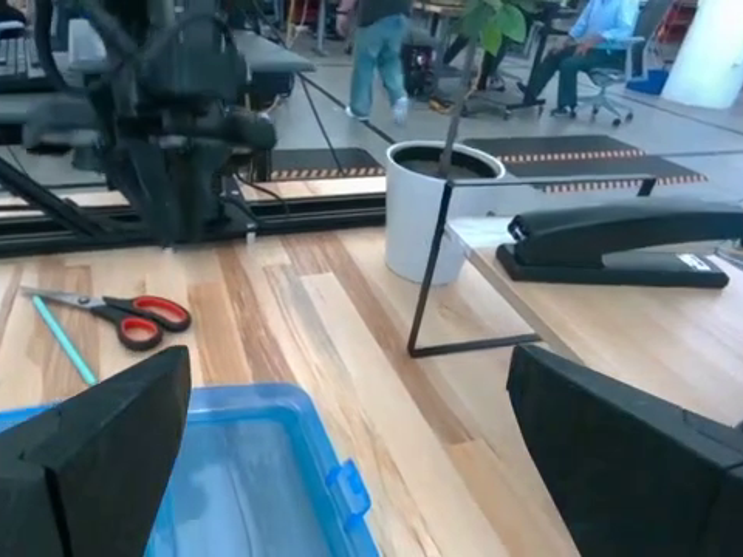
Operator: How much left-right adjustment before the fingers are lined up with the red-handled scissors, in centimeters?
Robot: left: 18cm
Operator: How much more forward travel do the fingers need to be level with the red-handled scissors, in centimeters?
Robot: 37cm
